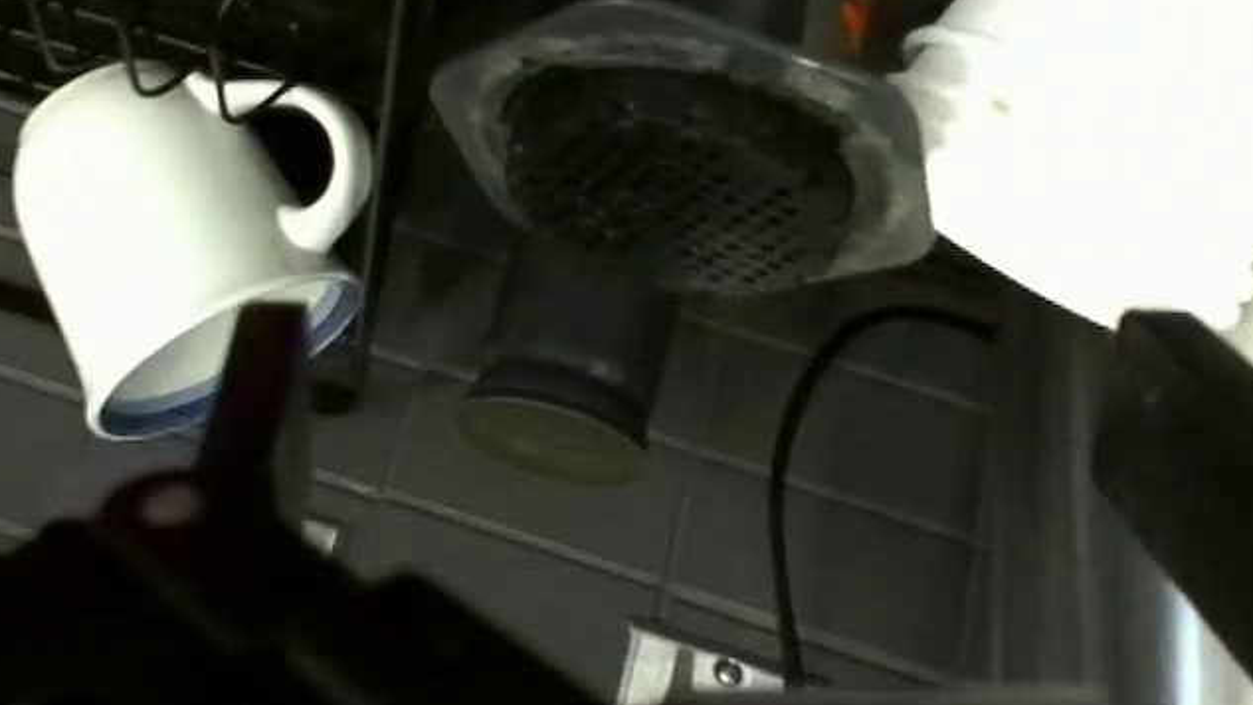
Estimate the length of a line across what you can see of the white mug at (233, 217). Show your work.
Actual size ≈ 10.4 cm
Opposite edges: (41, 286), (372, 169)
Size in the image = √((372 − 41)² + (286 − 169)²) = 351 px
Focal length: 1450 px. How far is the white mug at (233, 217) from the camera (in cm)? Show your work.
Distance = focal length × actual size ÷ size in the image = 1450 × 10.4 ÷ 351 = 43.0 cm
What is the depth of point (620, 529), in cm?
48.3
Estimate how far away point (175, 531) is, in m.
0.110
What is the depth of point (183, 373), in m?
0.478
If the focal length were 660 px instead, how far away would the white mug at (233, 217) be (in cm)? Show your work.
Distance = focal length × actual size ÷ size in the image = 660 × 10.4 ÷ 351 = 19.6 cm
